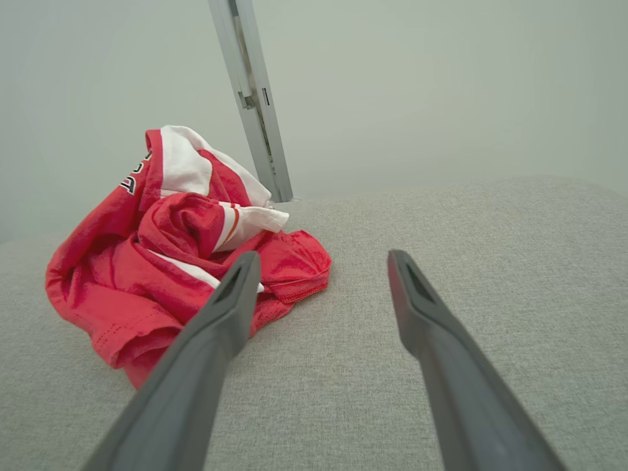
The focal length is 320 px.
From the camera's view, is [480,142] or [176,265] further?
[480,142]

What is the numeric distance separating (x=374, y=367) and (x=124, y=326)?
0.552 feet

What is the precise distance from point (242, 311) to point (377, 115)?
0.688 metres

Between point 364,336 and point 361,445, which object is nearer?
point 361,445

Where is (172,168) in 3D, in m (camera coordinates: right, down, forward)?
(-0.106, -0.051, 0.242)

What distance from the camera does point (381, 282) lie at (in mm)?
305

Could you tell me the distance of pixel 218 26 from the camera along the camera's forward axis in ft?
2.082

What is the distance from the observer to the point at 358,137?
0.726 m

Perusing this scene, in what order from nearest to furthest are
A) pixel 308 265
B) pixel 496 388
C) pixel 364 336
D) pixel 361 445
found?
pixel 496 388, pixel 361 445, pixel 364 336, pixel 308 265

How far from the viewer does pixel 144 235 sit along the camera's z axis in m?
0.228

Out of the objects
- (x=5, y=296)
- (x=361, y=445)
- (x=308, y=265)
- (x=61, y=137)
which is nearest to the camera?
(x=361, y=445)

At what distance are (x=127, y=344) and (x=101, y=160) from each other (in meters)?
0.799

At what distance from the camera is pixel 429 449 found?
188mm

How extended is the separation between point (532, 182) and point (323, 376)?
409mm

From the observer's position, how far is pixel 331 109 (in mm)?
699

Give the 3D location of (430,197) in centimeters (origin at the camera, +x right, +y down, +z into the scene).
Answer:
(16.1, -5.2, 44.5)

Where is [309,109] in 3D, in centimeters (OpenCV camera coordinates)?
(-0.9, -27.5, 70.4)

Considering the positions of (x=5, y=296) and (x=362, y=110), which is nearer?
(x=5, y=296)

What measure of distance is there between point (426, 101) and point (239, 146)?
0.425 metres

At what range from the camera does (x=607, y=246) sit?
0.308 metres

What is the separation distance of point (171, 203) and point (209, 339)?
0.576 ft

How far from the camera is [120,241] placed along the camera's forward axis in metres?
0.238

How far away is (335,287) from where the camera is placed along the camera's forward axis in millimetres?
307
